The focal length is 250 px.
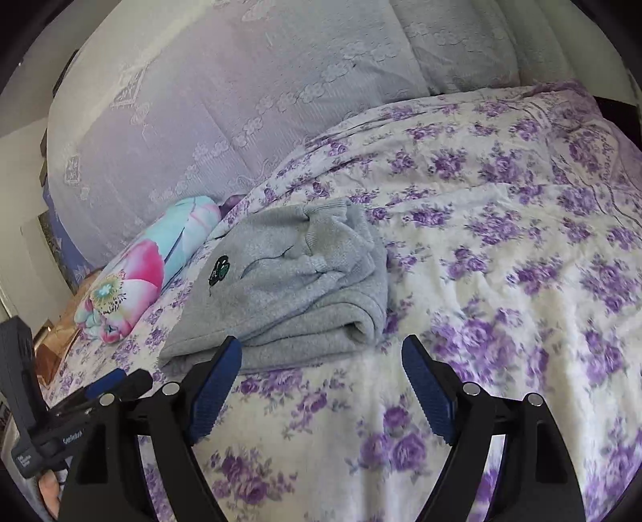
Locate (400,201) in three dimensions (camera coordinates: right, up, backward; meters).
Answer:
(0.104, 0.096, -0.309)

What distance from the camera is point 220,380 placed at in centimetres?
8.5

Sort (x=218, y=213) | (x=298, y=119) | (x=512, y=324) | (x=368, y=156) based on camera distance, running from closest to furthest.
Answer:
1. (x=512, y=324)
2. (x=368, y=156)
3. (x=298, y=119)
4. (x=218, y=213)

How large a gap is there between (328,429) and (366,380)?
3.7 centimetres

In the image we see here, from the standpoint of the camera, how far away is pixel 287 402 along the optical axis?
0.14 metres

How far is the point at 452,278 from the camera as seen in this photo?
7.04 inches

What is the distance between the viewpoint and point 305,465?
0.10m

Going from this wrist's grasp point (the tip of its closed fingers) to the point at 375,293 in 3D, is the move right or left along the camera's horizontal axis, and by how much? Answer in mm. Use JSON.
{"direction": "right", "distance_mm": 36}

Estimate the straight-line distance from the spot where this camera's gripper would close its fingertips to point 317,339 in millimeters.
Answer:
40

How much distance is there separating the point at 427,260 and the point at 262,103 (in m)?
0.47

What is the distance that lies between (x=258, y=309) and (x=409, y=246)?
15.9 centimetres

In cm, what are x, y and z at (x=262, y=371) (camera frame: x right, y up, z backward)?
(-4.4, -7.2, -17.0)

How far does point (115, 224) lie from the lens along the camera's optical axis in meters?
0.68

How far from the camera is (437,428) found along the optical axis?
0.221 ft

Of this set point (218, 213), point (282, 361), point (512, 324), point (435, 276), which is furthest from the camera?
point (218, 213)

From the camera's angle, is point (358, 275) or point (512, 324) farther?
point (358, 275)

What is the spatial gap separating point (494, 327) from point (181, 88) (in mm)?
760

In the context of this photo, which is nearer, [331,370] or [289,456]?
[289,456]

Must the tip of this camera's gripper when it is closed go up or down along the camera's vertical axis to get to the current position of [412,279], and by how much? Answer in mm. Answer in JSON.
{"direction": "up", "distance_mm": 32}

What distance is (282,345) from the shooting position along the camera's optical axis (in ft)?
0.57

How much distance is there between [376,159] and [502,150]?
7.67 inches

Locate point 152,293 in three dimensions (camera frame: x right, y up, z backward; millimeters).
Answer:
(-333, -39, -402)

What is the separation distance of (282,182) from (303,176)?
2.07 inches

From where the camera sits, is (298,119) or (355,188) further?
(298,119)

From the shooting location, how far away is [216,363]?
0.09 meters

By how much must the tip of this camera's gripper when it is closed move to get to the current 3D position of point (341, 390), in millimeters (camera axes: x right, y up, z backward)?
(10, -33, -8)

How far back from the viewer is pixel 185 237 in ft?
1.62
